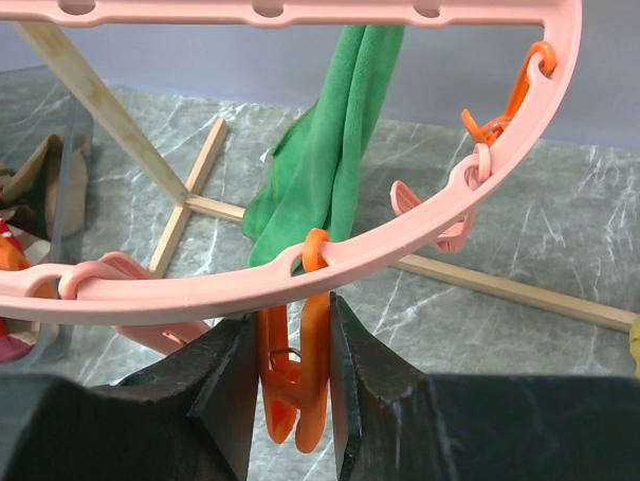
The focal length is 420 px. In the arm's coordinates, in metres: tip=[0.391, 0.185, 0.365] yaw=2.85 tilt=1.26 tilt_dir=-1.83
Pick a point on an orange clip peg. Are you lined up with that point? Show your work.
Orange clip peg: pixel (304, 387)
Spot straight below the gripper: (294, 303)
Offset right in the image ≈ 0.004 m
Offset up in the image ≈ -0.029 m
Image right, in the arm's axes = (cos(yaw), sin(yaw)) = (cos(2.85), sin(2.85)) = (-0.958, 0.287)
Image up, in the arm's axes = (-sin(yaw), cos(yaw)) = (-0.287, -0.958)
Move = offset right * image right + offset up * image up = 0.004 * (-0.958, 0.287) + (-0.029) * (-0.287, -0.958) = (0.004, 0.029) m
New position = tip + move = (0.391, 0.185) + (0.004, 0.029) = (0.395, 0.214) m
Distance to move = sqrt(0.004^2 + 0.029^2) = 0.029 m
Lined up (within 0.02 m)? 0.029 >= 0.02, so no
